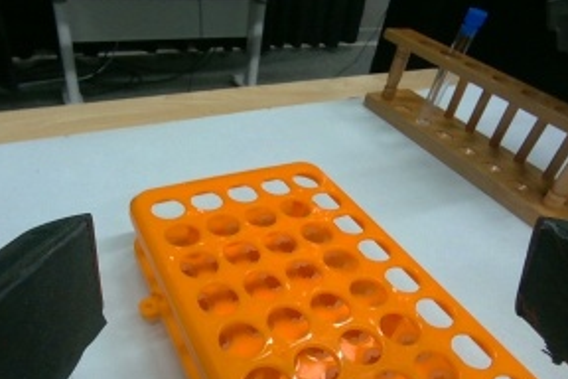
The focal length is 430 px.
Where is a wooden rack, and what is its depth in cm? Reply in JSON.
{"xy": [533, 190], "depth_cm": 36.7}
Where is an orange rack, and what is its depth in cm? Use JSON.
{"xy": [342, 360], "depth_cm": 17.2}
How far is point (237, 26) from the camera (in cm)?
180.2
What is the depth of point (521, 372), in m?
0.180
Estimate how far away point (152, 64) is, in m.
2.051
